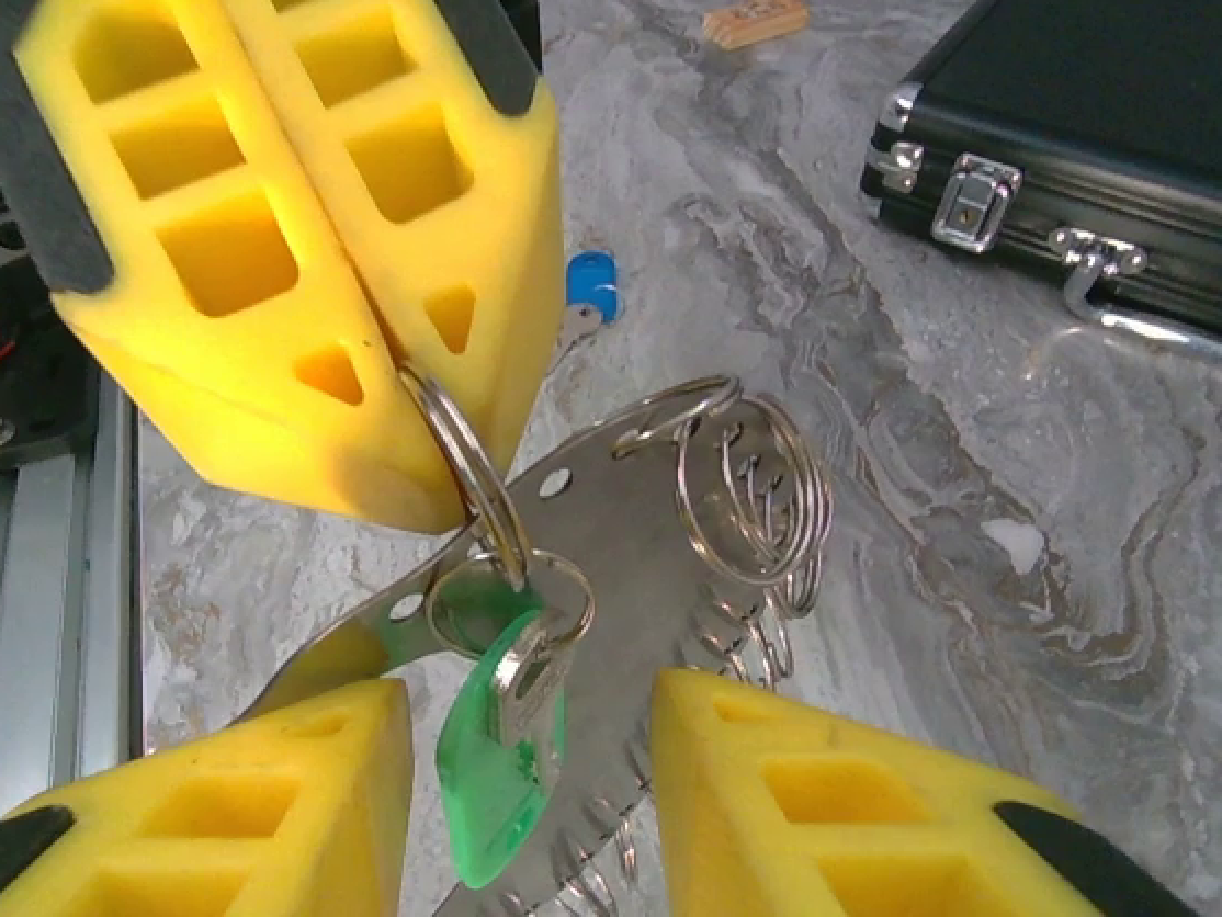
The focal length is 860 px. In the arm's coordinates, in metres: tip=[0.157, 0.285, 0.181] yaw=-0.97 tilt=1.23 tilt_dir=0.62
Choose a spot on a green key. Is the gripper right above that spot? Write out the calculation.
Green key: pixel (490, 757)
Spot straight below the gripper: (534, 730)
Gap right in the picture ≈ -0.006 m
Gap up in the picture ≈ -0.001 m
Picture right, in the arm's axes = (cos(yaw), sin(yaw)) = (cos(-0.97), sin(-0.97)) = (0.565, -0.825)
Picture up, in the arm's axes = (-sin(yaw), cos(yaw)) = (0.825, 0.565)
Move = gap right × picture right + gap up × picture up = -0.006 × (0.565, -0.825) + (-0.001) × (0.825, 0.565) = (-0.004, 0.004) m
Goal = tip + move = (0.157, 0.285) + (-0.004, 0.004) = (0.153, 0.289) m
Length of the move = √((-0.004)² + 0.004²) = 0.006 m
Lined up (within 0.02 m)? 0.006 < 0.02, so yes
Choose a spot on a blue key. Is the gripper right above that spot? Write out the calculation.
Blue key: pixel (591, 281)
Spot straight below the gripper: (534, 730)
Gap right in the picture ≈ 0.024 m
Gap up in the picture ≈ 0.266 m
Picture right, in the arm's axes = (cos(yaw), sin(yaw)) = (cos(-0.97), sin(-0.97)) = (0.565, -0.825)
Picture up, in the arm's axes = (-sin(yaw), cos(yaw)) = (0.825, 0.565)
Move = gap right × picture right + gap up × picture up = 0.024 × (0.565, -0.825) + 0.266 × (0.825, 0.565) = (0.233, 0.130) m
Goal = tip + move = (0.157, 0.285) + (0.233, 0.130) = (0.390, 0.415) m
Length of the move = √(0.233² + 0.130²) = 0.267 m
Lined up (within 0.02 m)? 0.267 ≥ 0.02, so no
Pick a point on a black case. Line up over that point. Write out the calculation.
Black case: pixel (1102, 128)
Spot straight below the gripper: (534, 730)
Gap right in the picture ≈ 0.227 m
Gap up in the picture ≈ 0.270 m
Picture right, in the arm's axes = (cos(yaw), sin(yaw)) = (cos(-0.97), sin(-0.97)) = (0.565, -0.825)
Picture up, in the arm's axes = (-sin(yaw), cos(yaw)) = (0.825, 0.565)
Move = gap right × picture right + gap up × picture up = 0.227 × (0.565, -0.825) + 0.270 × (0.825, 0.565) = (0.351, -0.035) m
Goal = tip + move = (0.157, 0.285) + (0.351, -0.035) = (0.508, 0.250) m
Length of the move = √(0.351² + (-0.035)²) = 0.353 m
Lined up already (within 0.02 m)? 0.353 ≥ 0.02, so no
